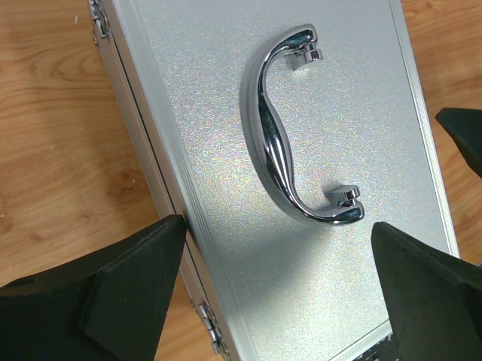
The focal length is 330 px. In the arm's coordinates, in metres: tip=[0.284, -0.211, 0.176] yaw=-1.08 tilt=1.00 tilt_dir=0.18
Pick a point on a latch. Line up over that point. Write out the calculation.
Latch: pixel (209, 321)
Where the gripper would land: (273, 223)
Offset right in the image ≈ -0.021 m
Offset up in the image ≈ -0.054 m
Image right, in the arm's axes = (cos(yaw), sin(yaw)) = (cos(-1.08), sin(-1.08)) = (0.471, -0.882)
Image up, in the arm's axes = (-sin(yaw), cos(yaw)) = (0.882, 0.471)
Move = offset right * image right + offset up * image up = -0.021 * (0.471, -0.882) + (-0.054) * (0.882, 0.471) = (-0.058, -0.007) m
Goal = tip + move = (0.284, -0.211) + (-0.058, -0.007) = (0.226, -0.218) m
Distance to move = sqrt((-0.058)^2 + (-0.007)^2) = 0.058 m
Lined up before the move (within 0.02 m)? 0.058 >= 0.02, so no
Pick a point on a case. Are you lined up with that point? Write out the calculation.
Case: pixel (257, 133)
Where the gripper would land: (273, 223)
Offset right in the image ≈ -0.012 m
Offset up in the image ≈ 0.041 m
Image right, in the arm's axes = (cos(yaw), sin(yaw)) = (cos(-1.08), sin(-1.08)) = (0.471, -0.882)
Image up, in the arm's axes = (-sin(yaw), cos(yaw)) = (0.882, 0.471)
Move = offset right * image right + offset up * image up = -0.012 * (0.471, -0.882) + 0.041 * (0.882, 0.471) = (0.031, 0.030) m
Goal = tip + move = (0.284, -0.211) + (0.031, 0.030) = (0.315, -0.181) m
Distance to move = sqrt(0.031^2 + 0.030^2) = 0.043 m
Lined up (within 0.02 m)? 0.043 >= 0.02, so no
